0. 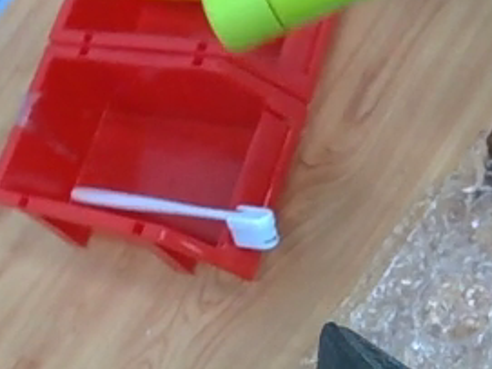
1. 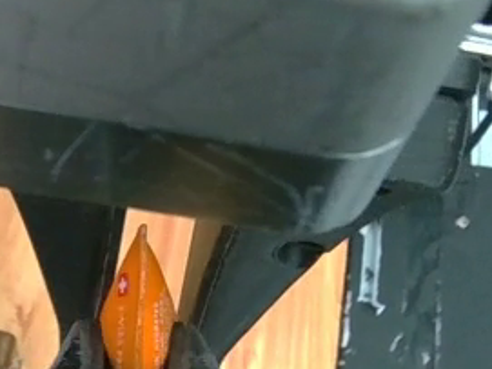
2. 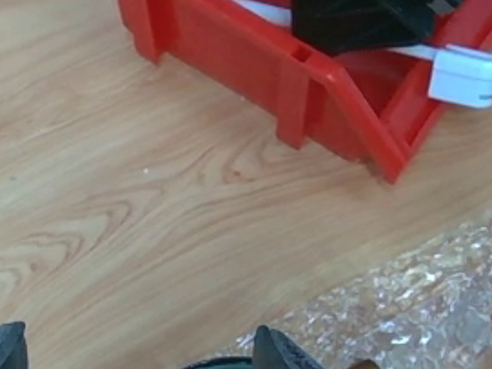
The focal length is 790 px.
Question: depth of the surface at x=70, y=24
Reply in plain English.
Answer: The surface at x=70, y=24 sits 43.6cm from the camera.

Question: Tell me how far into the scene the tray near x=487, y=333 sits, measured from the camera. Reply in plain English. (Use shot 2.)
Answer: The tray near x=487, y=333 appears at a camera distance of 36.1cm.

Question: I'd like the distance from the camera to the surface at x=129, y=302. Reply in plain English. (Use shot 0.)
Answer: From the lens, the surface at x=129, y=302 is about 53.1cm away.

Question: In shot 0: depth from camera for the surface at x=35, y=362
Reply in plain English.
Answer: From where the picture was taken, the surface at x=35, y=362 is about 53.6cm away.

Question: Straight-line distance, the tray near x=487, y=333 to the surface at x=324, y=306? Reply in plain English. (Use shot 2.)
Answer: Straight-line distance, the tray near x=487, y=333 to the surface at x=324, y=306: 7.2cm.

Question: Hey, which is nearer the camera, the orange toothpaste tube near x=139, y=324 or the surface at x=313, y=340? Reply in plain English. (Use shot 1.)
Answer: Of the surface at x=313, y=340 and the orange toothpaste tube near x=139, y=324, the one nearer the lens is the orange toothpaste tube near x=139, y=324.

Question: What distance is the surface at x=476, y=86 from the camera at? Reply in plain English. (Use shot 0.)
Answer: The camera is separated from the surface at x=476, y=86 by 51.2cm.

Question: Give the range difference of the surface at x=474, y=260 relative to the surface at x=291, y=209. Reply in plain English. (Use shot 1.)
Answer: The surface at x=474, y=260 is more remote from the camera than the surface at x=291, y=209 by 44.8cm.

